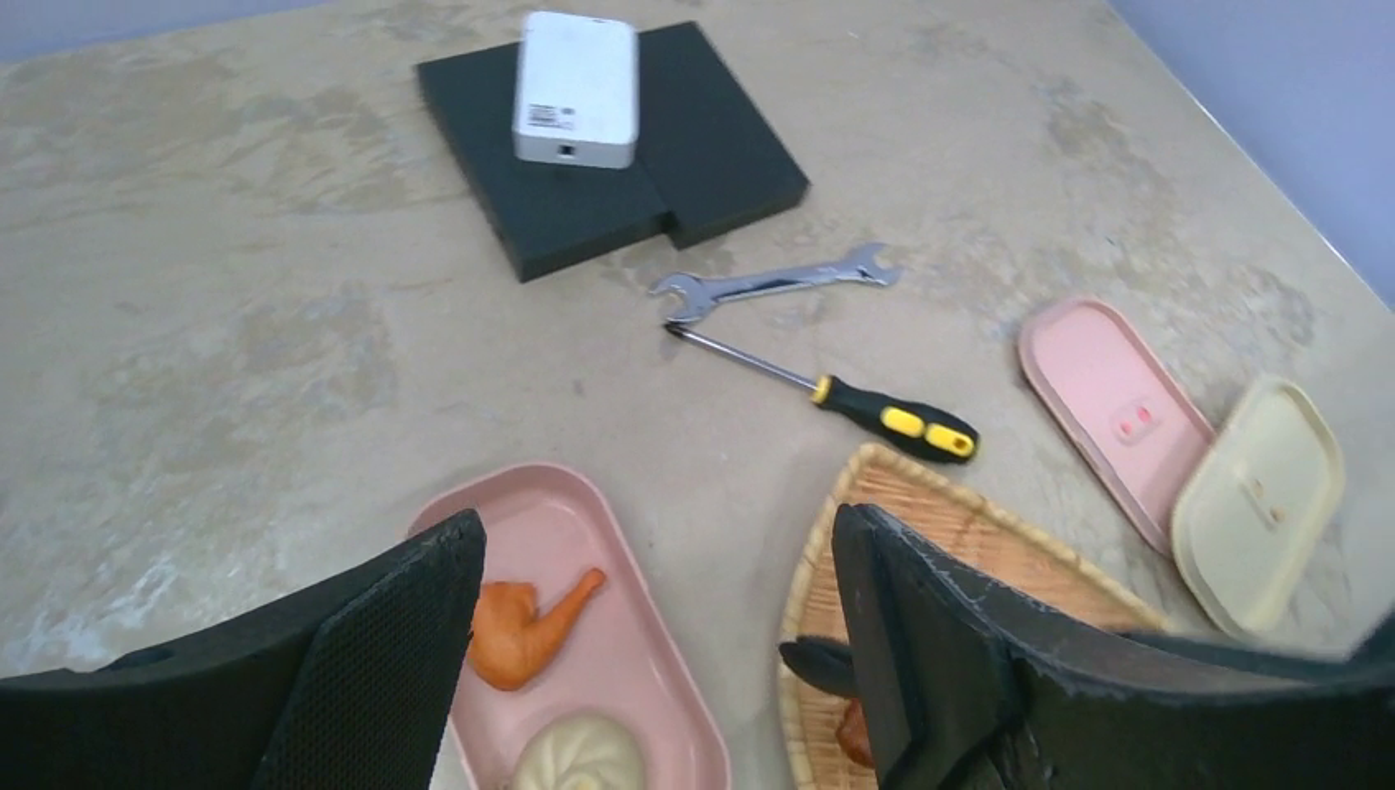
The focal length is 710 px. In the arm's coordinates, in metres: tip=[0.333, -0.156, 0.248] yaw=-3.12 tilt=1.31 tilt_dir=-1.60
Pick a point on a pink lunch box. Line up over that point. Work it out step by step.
Pink lunch box: pixel (667, 700)
Where the gripper would land: (607, 651)
Error right in the picture ≈ 0.031 m
Error up in the picture ≈ -0.023 m
Picture right, in the arm's axes = (cos(yaw), sin(yaw)) = (cos(-3.12), sin(-3.12)) = (-1.000, -0.022)
Picture up, in the arm's axes = (-sin(yaw), cos(yaw)) = (0.022, -1.000)
Move = error right * picture right + error up * picture up = 0.031 * (-1.000, -0.022) + (-0.023) * (0.022, -1.000) = (-0.032, 0.022) m
Goal = tip + move = (0.333, -0.156) + (-0.032, 0.022) = (0.301, -0.134) m
Length of the move = sqrt((-0.032)^2 + 0.022^2) = 0.039 m
Lined up to begin with (within 0.02 m)? 0.039 >= 0.02, so no
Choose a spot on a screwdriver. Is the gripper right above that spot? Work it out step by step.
Screwdriver: pixel (872, 412)
Where the gripper would land: (607, 651)
Error right in the picture ≈ 0.145 m
Error up in the picture ≈ 0.134 m
Picture right, in the arm's axes = (cos(yaw), sin(yaw)) = (cos(-3.12), sin(-3.12)) = (-1.000, -0.022)
Picture up, in the arm's axes = (-sin(yaw), cos(yaw)) = (0.022, -1.000)
Move = error right * picture right + error up * picture up = 0.145 * (-1.000, -0.022) + 0.134 * (0.022, -1.000) = (-0.142, -0.137) m
Goal = tip + move = (0.333, -0.156) + (-0.142, -0.137) = (0.191, -0.293) m
Length of the move = sqrt((-0.142)^2 + (-0.137)^2) = 0.197 m
Lined up (within 0.02 m)? 0.197 >= 0.02, so no
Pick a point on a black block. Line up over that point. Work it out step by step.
Black block: pixel (708, 165)
Where the gripper would land: (607, 651)
Error right in the picture ≈ 0.044 m
Error up in the picture ≈ 0.294 m
Picture right, in the arm's axes = (cos(yaw), sin(yaw)) = (cos(-3.12), sin(-3.12)) = (-1.000, -0.022)
Picture up, in the arm's axes = (-sin(yaw), cos(yaw)) = (0.022, -1.000)
Move = error right * picture right + error up * picture up = 0.044 * (-1.000, -0.022) + 0.294 * (0.022, -1.000) = (-0.038, -0.295) m
Goal = tip + move = (0.333, -0.156) + (-0.038, -0.295) = (0.295, -0.451) m
Length of the move = sqrt((-0.038)^2 + (-0.295)^2) = 0.297 m
Lined up to begin with (within 0.02 m)? 0.297 >= 0.02, so no
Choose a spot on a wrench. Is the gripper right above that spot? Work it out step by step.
Wrench: pixel (773, 283)
Where the gripper would land: (607, 651)
Error right in the picture ≈ 0.093 m
Error up in the picture ≈ 0.226 m
Picture right, in the arm's axes = (cos(yaw), sin(yaw)) = (cos(-3.12), sin(-3.12)) = (-1.000, -0.022)
Picture up, in the arm's axes = (-sin(yaw), cos(yaw)) = (0.022, -1.000)
Move = error right * picture right + error up * picture up = 0.093 * (-1.000, -0.022) + 0.226 * (0.022, -1.000) = (-0.088, -0.228) m
Goal = tip + move = (0.333, -0.156) + (-0.088, -0.228) = (0.245, -0.384) m
Length of the move = sqrt((-0.088)^2 + (-0.228)^2) = 0.244 m
Lined up (within 0.02 m)? 0.244 >= 0.02, so no
